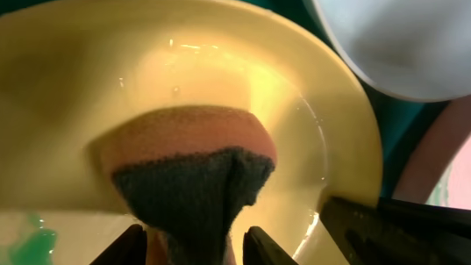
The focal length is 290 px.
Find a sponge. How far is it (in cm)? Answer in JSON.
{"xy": [188, 158], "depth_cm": 6.9}
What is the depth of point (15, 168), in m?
0.09
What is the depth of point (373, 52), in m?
0.10
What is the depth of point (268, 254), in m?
0.07
